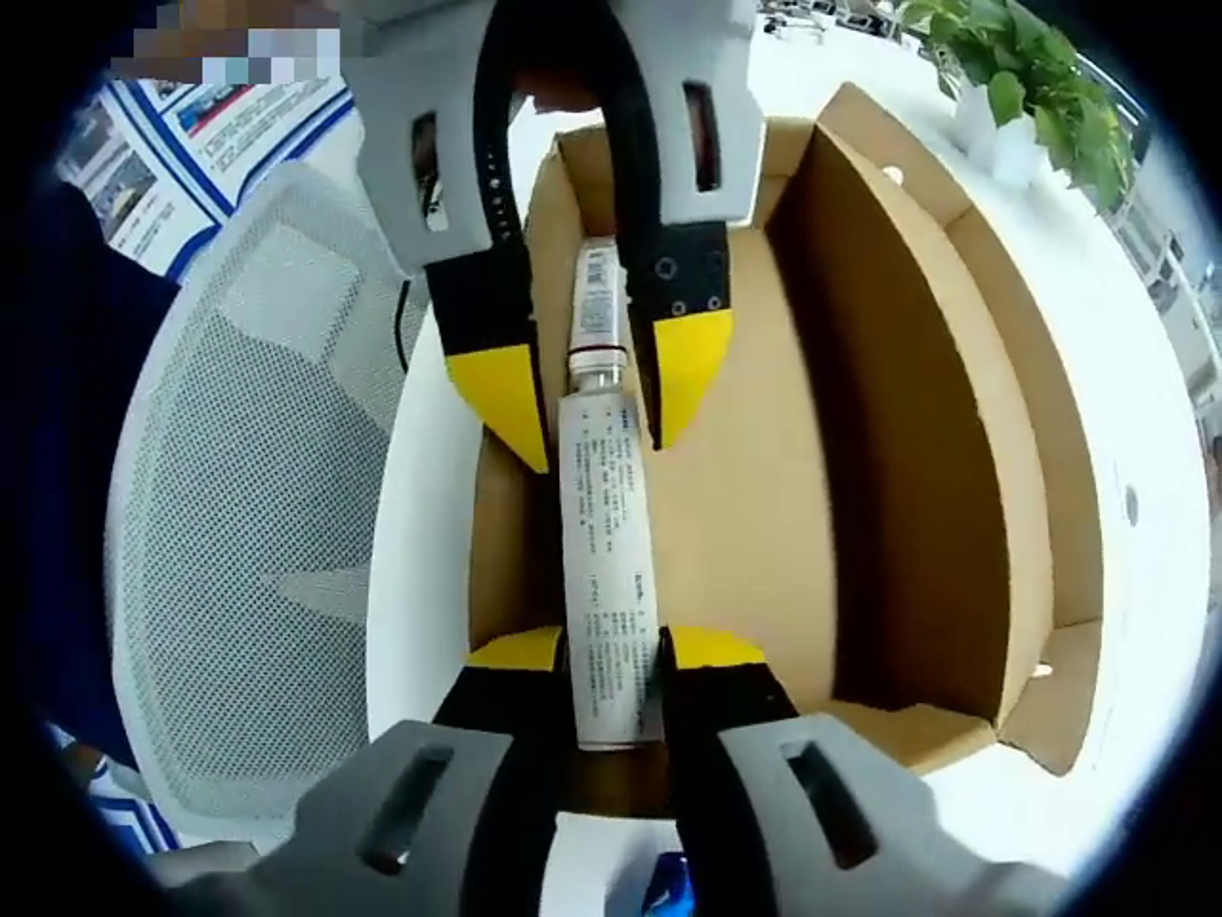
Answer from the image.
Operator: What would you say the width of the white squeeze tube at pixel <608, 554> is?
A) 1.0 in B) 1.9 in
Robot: A)
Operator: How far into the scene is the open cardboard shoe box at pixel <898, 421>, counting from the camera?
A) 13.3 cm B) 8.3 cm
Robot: A)
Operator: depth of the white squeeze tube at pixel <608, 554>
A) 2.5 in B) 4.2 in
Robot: B)
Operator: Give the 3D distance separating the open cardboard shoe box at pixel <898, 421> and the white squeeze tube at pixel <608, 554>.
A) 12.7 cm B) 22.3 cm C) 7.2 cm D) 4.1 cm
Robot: A)
